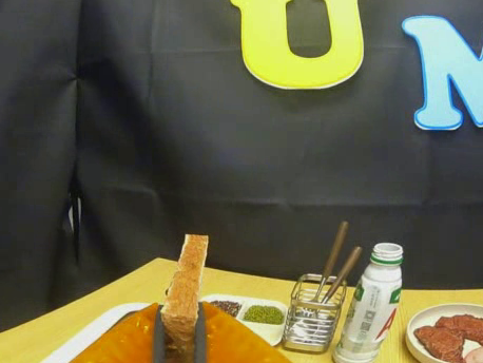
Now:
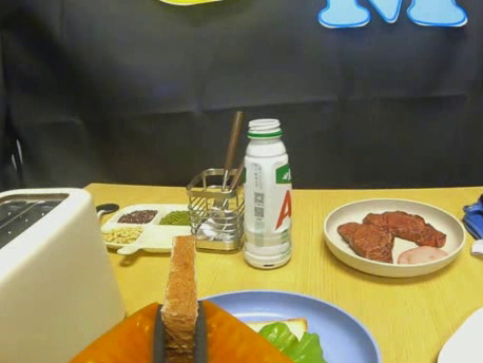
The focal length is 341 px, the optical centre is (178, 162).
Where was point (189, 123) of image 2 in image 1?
[274, 212]
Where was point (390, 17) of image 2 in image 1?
[481, 121]
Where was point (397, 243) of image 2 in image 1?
[466, 345]
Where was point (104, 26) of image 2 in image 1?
[197, 97]
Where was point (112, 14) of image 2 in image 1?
[207, 85]
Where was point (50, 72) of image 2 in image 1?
[129, 136]
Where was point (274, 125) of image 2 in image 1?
[396, 252]
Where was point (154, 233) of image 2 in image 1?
hidden
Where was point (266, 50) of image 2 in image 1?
[362, 145]
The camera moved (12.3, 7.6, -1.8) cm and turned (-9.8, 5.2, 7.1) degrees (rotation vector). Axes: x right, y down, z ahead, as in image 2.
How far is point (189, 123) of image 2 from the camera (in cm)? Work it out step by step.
In image 1: (274, 212)
Lens distortion: too large to triangulate
Estimated depth ≈ 73.9 cm
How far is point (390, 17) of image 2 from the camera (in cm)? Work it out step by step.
In image 1: (481, 121)
Lens distortion: too large to triangulate
Estimated depth ≈ 52.7 cm
